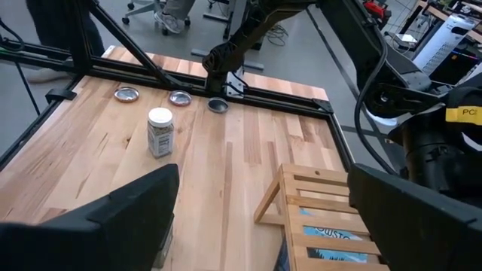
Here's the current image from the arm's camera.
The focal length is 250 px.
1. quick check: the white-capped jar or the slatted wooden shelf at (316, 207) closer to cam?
the slatted wooden shelf
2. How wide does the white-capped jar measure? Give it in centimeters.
approximately 4.9 centimetres
